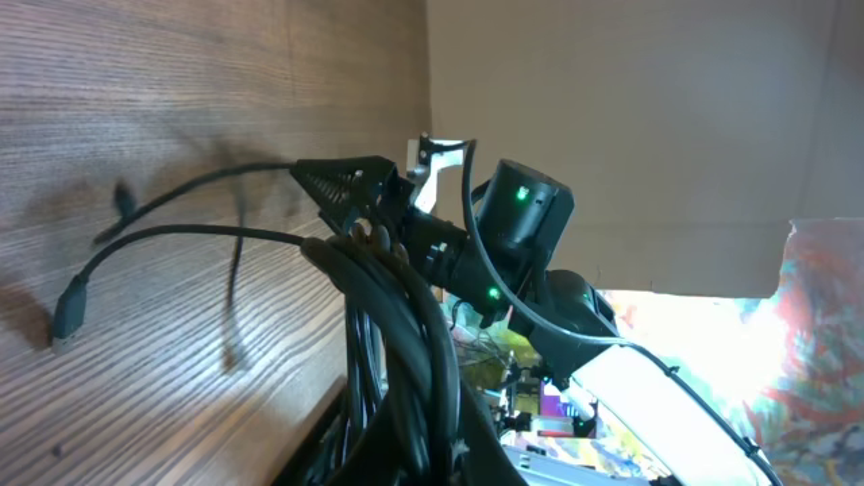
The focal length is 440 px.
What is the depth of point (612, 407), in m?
0.361
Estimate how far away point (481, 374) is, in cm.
254.9
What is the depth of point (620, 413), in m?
0.362
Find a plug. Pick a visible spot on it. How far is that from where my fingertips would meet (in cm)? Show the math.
Where the fingertips would meet: pixel (428, 399), depth ≈ 9.5 cm
Plug: pixel (68, 323), depth ≈ 24.0 cm
Forward = object depth - fingertip depth = 24.0 - 9.5 = 14.5 cm
Right of the fingertips ≈ -20.1 cm
Down from the fingertips ≈ 1.0 cm
Distance = √(forward² + right² + down²) = √(14.5² + (-20.1)² + 1.0²) = 24.8 cm
